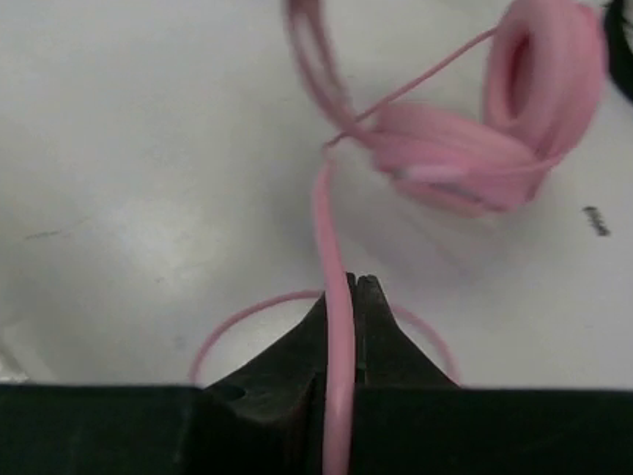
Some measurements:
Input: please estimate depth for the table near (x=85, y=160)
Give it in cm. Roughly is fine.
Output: 45 cm
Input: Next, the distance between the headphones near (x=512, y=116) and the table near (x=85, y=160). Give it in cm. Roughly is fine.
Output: 31 cm
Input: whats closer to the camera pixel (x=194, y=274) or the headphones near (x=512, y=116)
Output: the headphones near (x=512, y=116)
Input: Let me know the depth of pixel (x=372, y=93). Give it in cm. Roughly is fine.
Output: 49 cm
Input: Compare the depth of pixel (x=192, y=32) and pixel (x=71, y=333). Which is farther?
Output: pixel (x=192, y=32)
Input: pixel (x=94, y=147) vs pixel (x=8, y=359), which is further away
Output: pixel (x=94, y=147)
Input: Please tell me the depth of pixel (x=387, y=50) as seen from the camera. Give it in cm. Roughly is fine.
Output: 50 cm
